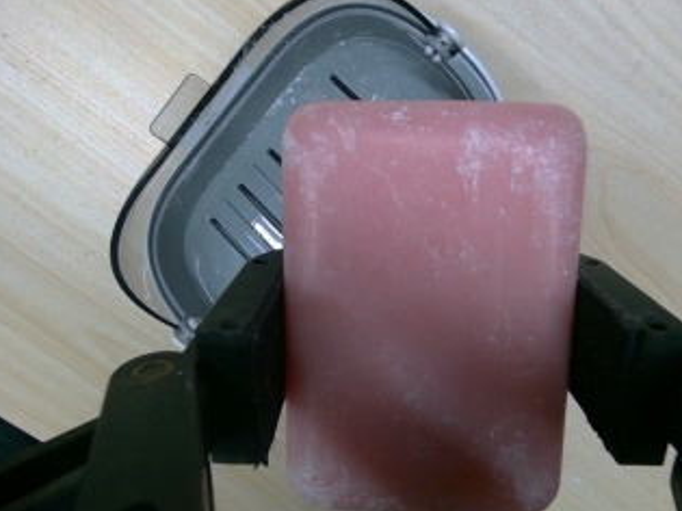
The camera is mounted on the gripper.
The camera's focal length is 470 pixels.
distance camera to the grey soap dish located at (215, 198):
17 centimetres
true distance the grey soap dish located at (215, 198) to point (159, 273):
3 centimetres
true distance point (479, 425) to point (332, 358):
3 centimetres
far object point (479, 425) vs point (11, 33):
point (11, 33)
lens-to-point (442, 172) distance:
7 centimetres
